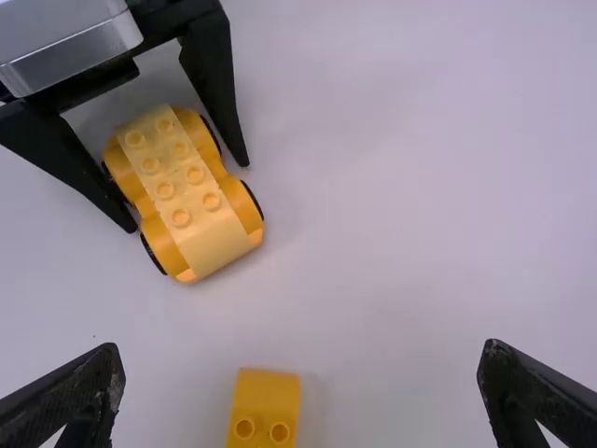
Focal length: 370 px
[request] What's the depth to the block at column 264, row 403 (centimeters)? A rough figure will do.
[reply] The block at column 264, row 403 sits about 17 cm away.
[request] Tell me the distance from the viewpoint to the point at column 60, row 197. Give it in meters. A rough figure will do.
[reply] Depth: 0.21 m.
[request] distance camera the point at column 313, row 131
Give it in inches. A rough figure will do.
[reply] Around 9 in.
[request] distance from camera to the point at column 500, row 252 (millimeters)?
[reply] Close to 225 mm.
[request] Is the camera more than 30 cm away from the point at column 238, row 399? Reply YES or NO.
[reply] NO
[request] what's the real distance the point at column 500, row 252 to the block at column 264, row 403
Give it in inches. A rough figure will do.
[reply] Somewhere around 7 in.
